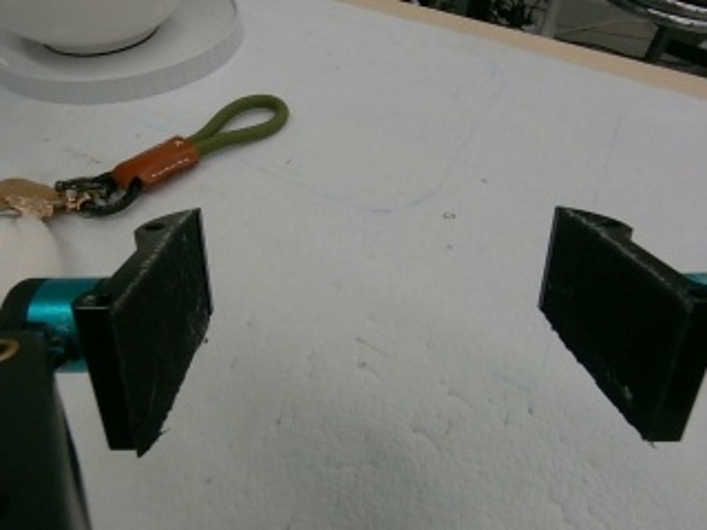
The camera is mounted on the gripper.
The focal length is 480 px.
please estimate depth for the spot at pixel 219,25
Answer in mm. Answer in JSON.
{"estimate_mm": 321}

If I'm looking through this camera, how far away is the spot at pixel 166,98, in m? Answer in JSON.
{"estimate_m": 0.283}

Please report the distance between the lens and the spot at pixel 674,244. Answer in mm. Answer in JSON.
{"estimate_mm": 219}

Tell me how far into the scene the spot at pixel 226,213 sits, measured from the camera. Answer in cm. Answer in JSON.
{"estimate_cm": 22.1}

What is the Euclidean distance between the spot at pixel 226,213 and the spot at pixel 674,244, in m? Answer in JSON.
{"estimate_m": 0.203}

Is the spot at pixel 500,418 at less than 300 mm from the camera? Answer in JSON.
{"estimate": true}

